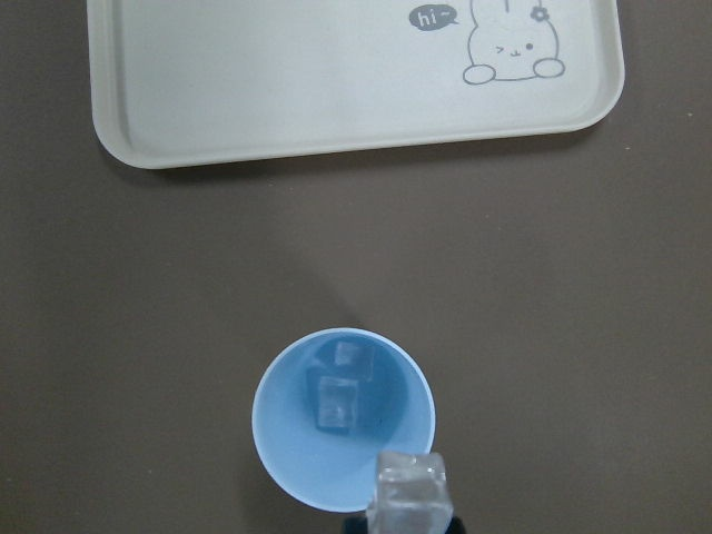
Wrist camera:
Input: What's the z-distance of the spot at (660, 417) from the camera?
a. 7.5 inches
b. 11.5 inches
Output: b.
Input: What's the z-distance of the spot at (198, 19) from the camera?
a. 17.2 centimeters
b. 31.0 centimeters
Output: b.
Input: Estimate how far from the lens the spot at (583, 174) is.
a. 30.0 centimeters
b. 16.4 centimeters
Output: a.
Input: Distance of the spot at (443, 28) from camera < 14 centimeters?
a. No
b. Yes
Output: a.
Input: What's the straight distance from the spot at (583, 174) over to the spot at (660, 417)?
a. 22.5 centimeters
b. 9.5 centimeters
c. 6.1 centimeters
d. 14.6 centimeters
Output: d.
